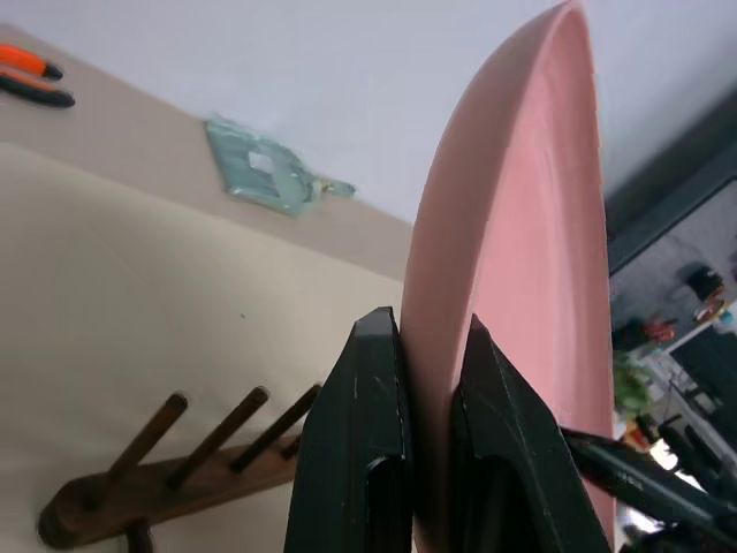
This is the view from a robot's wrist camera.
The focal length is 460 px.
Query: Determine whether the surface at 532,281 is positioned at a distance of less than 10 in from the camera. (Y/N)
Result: Y
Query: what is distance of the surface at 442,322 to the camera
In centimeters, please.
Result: 6.9 cm
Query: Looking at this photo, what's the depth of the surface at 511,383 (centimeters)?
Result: 6.6 cm
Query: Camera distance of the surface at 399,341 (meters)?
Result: 0.077 m
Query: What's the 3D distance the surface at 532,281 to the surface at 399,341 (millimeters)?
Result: 140 mm
